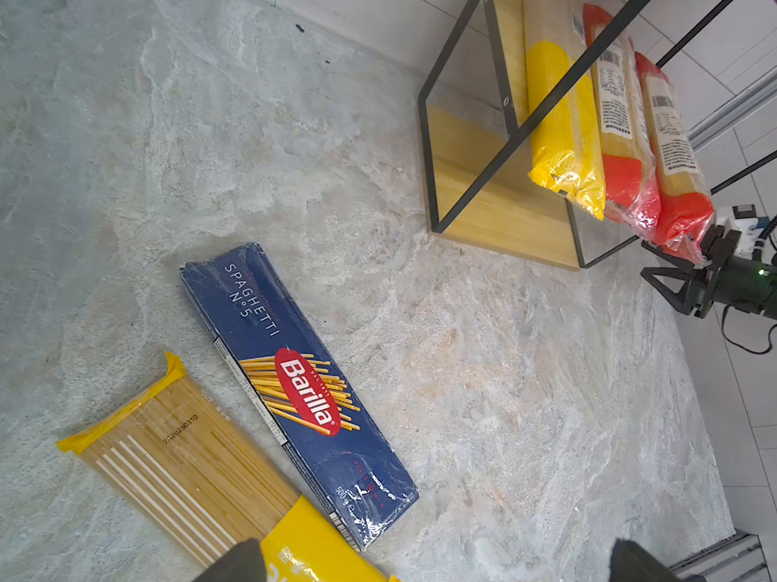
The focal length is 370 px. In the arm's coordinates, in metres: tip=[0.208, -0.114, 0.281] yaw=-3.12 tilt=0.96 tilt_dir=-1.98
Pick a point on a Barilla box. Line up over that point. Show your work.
Barilla box: at (288, 373)
Spot straight below the gripper: (277, 512)
Offset right in the picture ≈ -0.008 m, ignoring height (the point only appears right of the landing spot because of the viewpoint)
Offset up in the picture ≈ 0.103 m
Picture right, in the arm's axes = (cos(yaw), sin(yaw)) = (cos(-3.12), sin(-3.12)) = (-1.000, -0.022)
Picture up, in the arm's axes = (-sin(yaw), cos(yaw)) = (0.022, -1.000)
Move = offset right × picture right + offset up × picture up = -0.008 × (-1.000, -0.022) + 0.103 × (0.022, -1.000) = (0.010, -0.103) m
Goal = tip + move = (0.208, -0.114) + (0.010, -0.103) = (0.218, -0.217) m
Distance to move = √(0.010² + (-0.103)²) = 0.103 m
Lined up already (within 0.02 m)? 0.103 ≥ 0.02, so no
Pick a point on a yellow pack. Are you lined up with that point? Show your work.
Yellow pack: at (568, 163)
Spot straight below the gripper: (277, 512)
Offset right in the picture ≈ 0.182 m
Offset up in the picture ≈ 0.273 m
Picture right, in the arm's axes = (cos(yaw), sin(yaw)) = (cos(-3.12), sin(-3.12)) = (-1.000, -0.022)
Picture up, in the arm's axes = (-sin(yaw), cos(yaw)) = (0.022, -1.000)
Move = offset right × picture right + offset up × picture up = 0.182 × (-1.000, -0.022) + 0.273 × (0.022, -1.000) = (-0.176, -0.277) m
Goal = tip + move = (0.208, -0.114) + (-0.176, -0.277) = (0.032, -0.391) m
Distance to move = √((-0.176)² + (-0.277)²) = 0.328 m
Lined up (within 0.02 m)? 0.328 ≥ 0.02, so no
